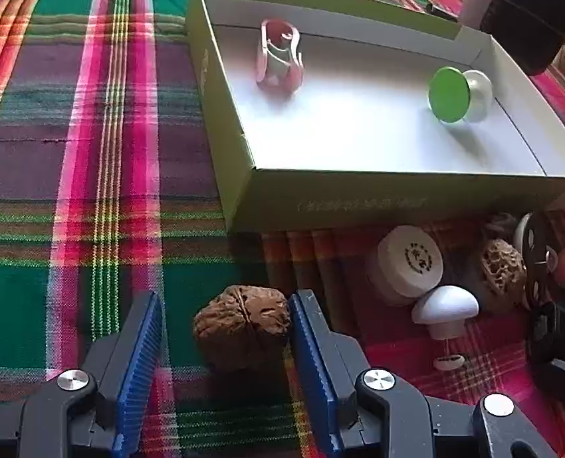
The point at (x=203, y=114) sits 176 millimetres from the camera.
The point at (x=518, y=253) sits 154 millimetres from the camera.
The point at (x=20, y=387) sits 97 millimetres from the camera.
